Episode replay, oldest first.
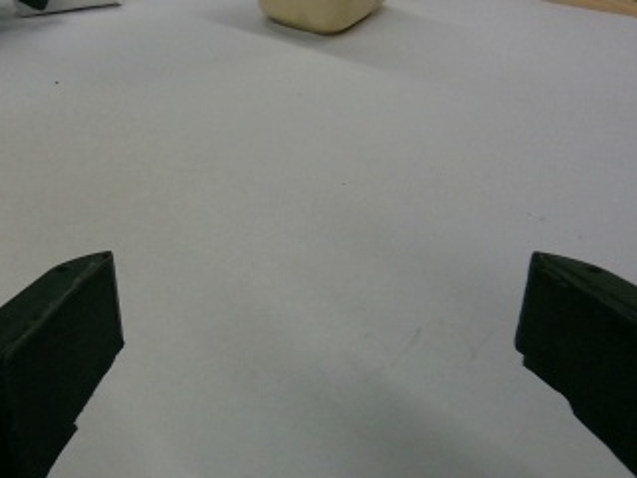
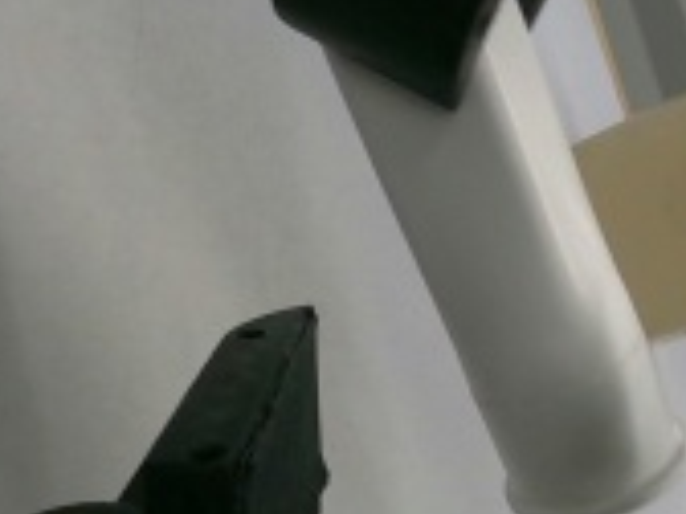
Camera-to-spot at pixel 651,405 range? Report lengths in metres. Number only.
0.105
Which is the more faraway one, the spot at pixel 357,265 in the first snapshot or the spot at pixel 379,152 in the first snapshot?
spot at pixel 379,152 in the first snapshot
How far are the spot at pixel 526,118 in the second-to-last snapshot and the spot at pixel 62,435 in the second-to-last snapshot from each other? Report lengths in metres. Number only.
0.247
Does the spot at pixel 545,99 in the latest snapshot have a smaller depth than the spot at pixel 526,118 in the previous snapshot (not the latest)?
Yes.
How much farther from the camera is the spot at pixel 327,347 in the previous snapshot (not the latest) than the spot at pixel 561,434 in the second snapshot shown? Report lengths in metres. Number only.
0.041
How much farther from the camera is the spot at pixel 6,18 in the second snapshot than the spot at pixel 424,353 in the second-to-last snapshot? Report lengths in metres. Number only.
0.024
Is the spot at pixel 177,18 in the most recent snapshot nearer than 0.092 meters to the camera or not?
No.
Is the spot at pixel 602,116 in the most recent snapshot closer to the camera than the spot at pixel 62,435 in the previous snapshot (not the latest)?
No.
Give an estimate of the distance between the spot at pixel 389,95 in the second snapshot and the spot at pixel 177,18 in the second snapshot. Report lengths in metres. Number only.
0.121
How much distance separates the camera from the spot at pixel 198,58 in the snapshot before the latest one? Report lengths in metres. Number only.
0.291
